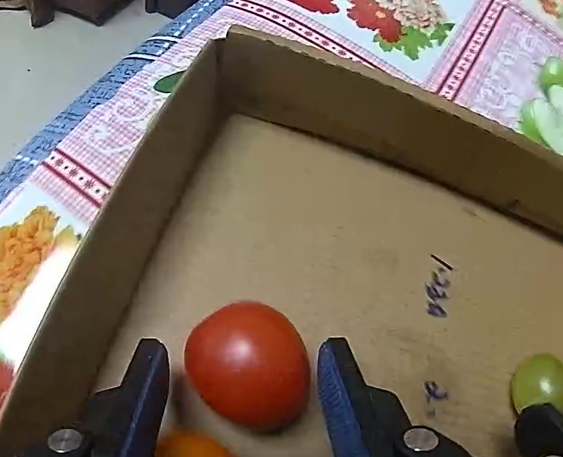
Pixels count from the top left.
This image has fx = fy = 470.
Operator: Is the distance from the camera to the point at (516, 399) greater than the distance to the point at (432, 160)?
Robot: no
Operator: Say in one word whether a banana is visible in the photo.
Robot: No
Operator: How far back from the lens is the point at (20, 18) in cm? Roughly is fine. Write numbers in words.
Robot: one hundred twenty-seven centimetres
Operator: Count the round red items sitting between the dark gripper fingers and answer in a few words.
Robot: Just one
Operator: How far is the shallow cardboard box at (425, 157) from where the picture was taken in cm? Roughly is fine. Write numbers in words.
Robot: seventeen centimetres
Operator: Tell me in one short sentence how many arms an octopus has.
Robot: An octopus has eight arms.
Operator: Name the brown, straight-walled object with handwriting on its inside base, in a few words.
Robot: A cardboard box
